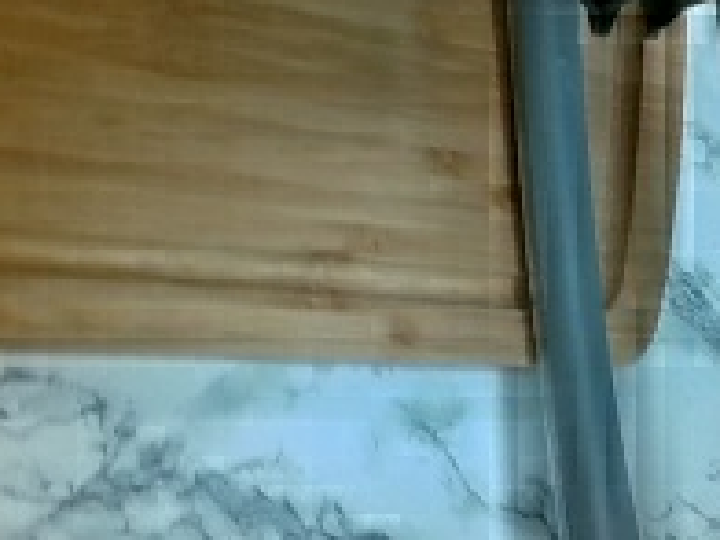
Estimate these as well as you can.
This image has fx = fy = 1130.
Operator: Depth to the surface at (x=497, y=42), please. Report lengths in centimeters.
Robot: about 29.5cm
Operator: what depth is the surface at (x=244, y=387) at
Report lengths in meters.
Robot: about 0.273m
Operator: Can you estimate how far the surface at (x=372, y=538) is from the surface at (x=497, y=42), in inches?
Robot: about 5.1in
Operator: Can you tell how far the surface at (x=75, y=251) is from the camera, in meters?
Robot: about 0.241m
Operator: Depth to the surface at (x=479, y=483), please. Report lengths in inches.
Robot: about 11.7in
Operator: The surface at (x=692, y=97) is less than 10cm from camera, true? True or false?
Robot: false
